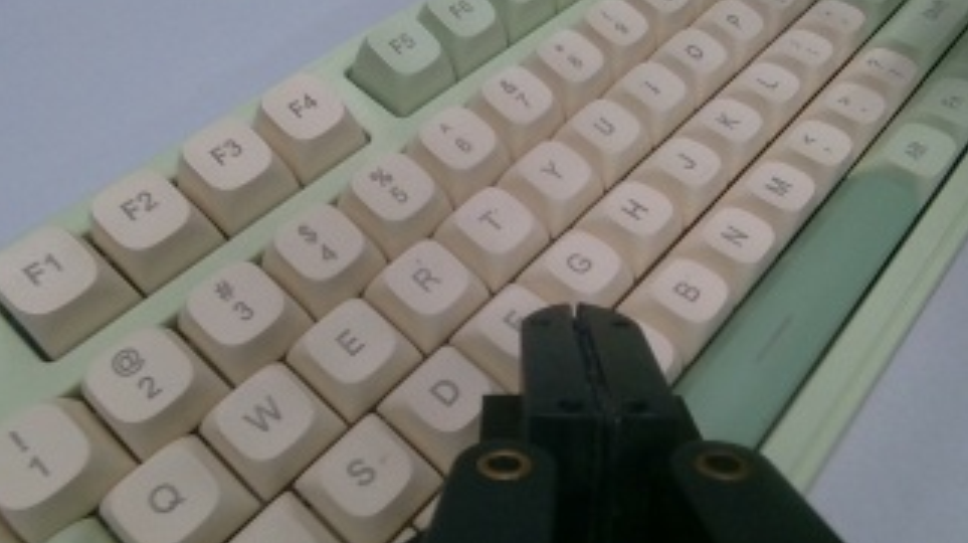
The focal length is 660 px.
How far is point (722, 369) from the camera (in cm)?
12.2
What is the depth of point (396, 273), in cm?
12.4
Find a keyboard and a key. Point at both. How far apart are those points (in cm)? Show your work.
Keyboard: pixel (692, 143), depth ~ 14.9 cm
Key: pixel (61, 294), depth ~ 11.2 cm
Offset across the image ~ 12.4 cm
Depth offset = 14.9 - 11.2 = 3.7 cm
Distance = sqrt(offset across the image**2 + depth offset**2) = sqrt(12.4**2 + 3.7**2) = 12.9 cm
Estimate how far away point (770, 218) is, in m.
0.142
